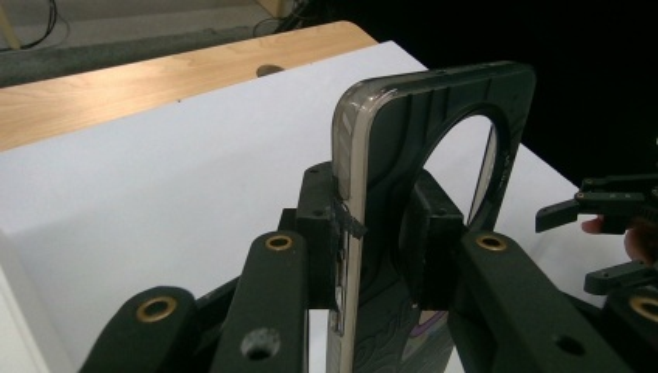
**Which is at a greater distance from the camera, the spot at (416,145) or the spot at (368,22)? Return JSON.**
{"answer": "spot at (368,22)"}

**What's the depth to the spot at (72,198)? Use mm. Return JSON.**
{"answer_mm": 277}

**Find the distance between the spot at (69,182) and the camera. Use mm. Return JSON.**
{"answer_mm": 283}

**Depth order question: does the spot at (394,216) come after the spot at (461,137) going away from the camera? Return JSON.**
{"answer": false}

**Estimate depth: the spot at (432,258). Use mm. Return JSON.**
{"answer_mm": 77}

